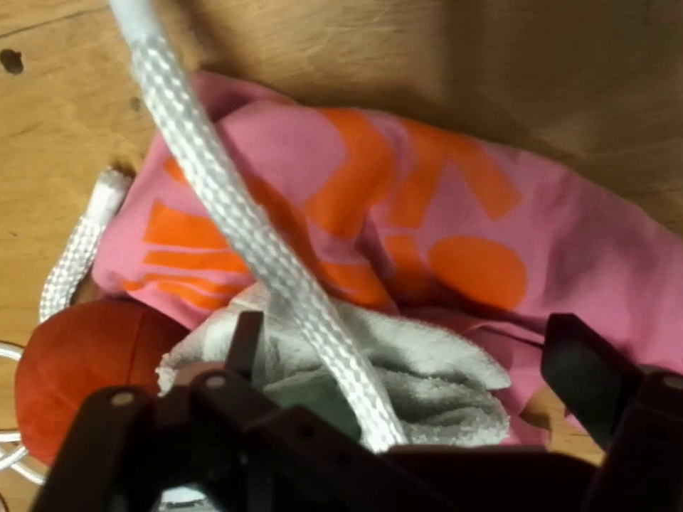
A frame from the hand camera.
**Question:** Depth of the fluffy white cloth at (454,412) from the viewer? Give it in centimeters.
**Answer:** 18.5 cm

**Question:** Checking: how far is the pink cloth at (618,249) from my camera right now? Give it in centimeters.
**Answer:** 17.7 cm

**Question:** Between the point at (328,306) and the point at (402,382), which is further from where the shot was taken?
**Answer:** the point at (402,382)

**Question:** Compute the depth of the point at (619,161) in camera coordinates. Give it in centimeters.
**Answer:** 17.4 cm

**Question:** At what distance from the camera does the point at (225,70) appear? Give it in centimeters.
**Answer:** 17.6 cm

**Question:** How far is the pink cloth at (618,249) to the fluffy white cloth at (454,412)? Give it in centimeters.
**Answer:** 7.7 cm

